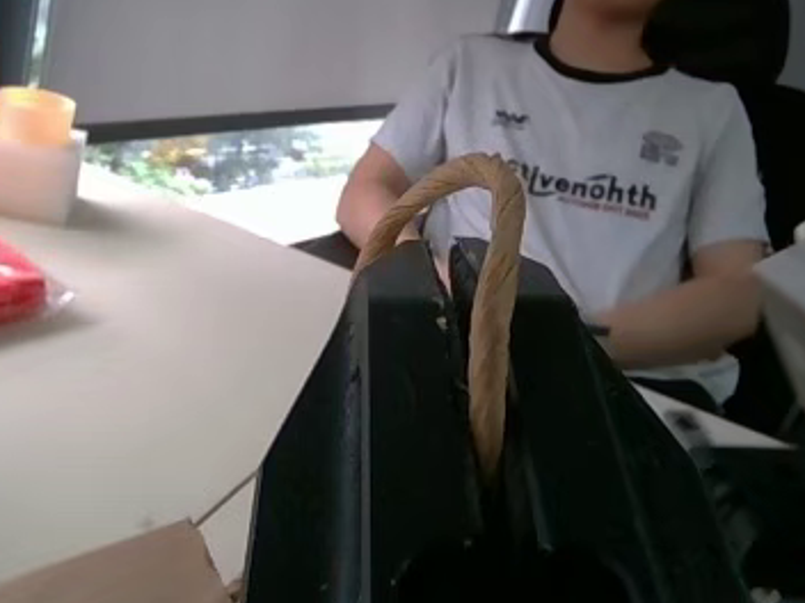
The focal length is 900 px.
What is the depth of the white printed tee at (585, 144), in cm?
112.8
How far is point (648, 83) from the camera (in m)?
1.09
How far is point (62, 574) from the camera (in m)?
0.32
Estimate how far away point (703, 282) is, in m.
1.00
